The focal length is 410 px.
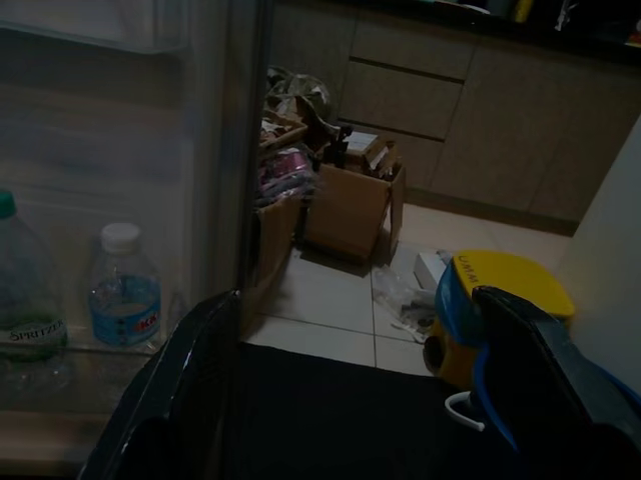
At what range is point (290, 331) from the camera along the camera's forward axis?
928mm

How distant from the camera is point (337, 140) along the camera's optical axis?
1096 mm

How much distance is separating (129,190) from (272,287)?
2.295ft

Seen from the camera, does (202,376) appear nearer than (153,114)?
Yes

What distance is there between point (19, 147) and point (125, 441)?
362mm

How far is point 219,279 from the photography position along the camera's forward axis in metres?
0.377

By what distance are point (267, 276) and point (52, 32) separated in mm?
740

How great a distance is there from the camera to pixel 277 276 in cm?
106.5

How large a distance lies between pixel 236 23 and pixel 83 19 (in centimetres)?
10.0

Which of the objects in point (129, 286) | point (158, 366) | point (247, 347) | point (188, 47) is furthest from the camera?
point (247, 347)

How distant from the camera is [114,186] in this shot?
35.2 cm

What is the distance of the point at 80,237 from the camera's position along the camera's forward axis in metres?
0.369

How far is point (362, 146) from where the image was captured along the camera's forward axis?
110.4 cm

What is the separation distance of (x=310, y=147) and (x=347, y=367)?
0.640 metres

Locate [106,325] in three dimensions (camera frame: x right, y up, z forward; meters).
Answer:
(-0.165, -0.066, 0.316)

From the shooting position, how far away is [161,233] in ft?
1.195

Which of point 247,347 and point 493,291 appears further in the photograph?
point 247,347

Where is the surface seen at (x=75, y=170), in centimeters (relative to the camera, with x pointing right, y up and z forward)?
(-20.6, 5.9, 34.4)

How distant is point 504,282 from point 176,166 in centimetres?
70.1

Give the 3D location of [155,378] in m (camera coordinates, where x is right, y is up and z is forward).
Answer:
(-0.029, -0.024, 0.072)

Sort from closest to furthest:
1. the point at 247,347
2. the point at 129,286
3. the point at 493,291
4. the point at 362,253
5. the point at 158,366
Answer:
the point at 158,366 → the point at 493,291 → the point at 129,286 → the point at 247,347 → the point at 362,253

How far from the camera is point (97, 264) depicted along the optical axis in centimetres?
29.8
